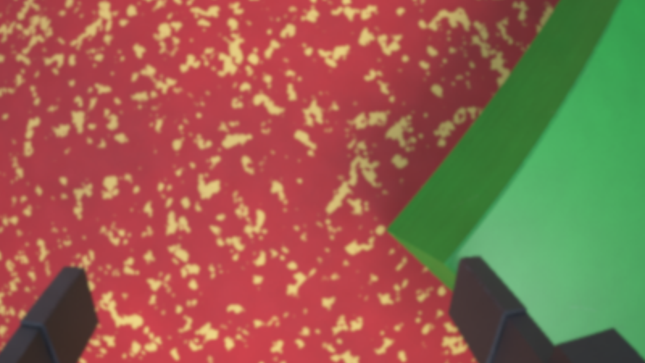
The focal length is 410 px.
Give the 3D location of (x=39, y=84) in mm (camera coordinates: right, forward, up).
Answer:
(-139, 167, 48)

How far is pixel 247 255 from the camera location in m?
0.18

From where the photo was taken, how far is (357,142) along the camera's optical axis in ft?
0.59

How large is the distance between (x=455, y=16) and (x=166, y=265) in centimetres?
17.8

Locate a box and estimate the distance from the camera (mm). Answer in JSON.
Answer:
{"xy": [629, 171], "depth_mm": 113}

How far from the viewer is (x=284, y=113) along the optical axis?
17.7 centimetres

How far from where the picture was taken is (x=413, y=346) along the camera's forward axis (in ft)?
0.60

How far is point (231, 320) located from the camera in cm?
17.6

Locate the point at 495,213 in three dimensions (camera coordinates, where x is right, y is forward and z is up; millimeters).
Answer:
(49, 109, -9)

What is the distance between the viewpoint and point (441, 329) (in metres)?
0.18

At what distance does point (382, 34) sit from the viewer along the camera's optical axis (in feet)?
0.59

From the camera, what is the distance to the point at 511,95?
15.9cm

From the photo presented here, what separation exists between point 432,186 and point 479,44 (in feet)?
0.25

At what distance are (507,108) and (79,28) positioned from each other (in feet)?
0.65
